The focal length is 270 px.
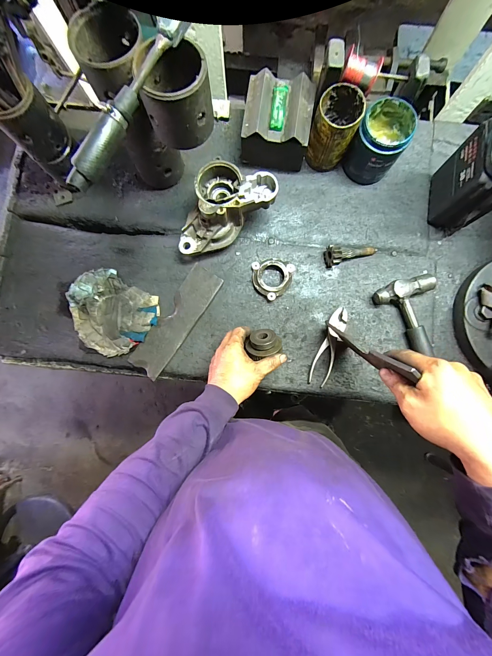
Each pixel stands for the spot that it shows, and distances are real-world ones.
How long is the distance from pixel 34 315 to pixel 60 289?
0.071m

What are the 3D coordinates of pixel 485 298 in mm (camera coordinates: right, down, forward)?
(415, -50, 464)

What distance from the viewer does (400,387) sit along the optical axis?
0.315 metres

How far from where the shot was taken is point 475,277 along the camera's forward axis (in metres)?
0.486

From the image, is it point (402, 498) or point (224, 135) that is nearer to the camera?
point (224, 135)

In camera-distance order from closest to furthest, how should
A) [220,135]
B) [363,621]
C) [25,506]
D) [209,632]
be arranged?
[209,632] < [363,621] < [220,135] < [25,506]

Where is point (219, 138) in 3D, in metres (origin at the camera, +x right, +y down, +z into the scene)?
(-0.054, -0.391, 0.552)

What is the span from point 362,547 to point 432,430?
0.138 m

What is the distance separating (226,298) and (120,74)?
34.2 cm

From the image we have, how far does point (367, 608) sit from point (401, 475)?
1339 millimetres

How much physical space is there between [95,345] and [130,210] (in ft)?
0.926

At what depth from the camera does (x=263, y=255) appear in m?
0.529

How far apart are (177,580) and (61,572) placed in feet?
0.479

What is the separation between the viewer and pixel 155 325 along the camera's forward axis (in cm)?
51.9

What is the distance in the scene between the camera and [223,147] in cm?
55.0

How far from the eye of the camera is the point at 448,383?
0.277 m

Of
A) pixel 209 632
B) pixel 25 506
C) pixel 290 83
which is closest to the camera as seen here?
pixel 209 632

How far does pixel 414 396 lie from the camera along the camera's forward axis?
29.5cm

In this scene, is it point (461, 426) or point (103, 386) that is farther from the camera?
point (103, 386)

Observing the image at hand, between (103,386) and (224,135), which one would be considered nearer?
(224,135)

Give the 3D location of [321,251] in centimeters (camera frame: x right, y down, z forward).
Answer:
(14.9, -15.1, 52.8)

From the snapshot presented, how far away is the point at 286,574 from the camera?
7.39 inches

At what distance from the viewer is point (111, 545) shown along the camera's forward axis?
0.897ft
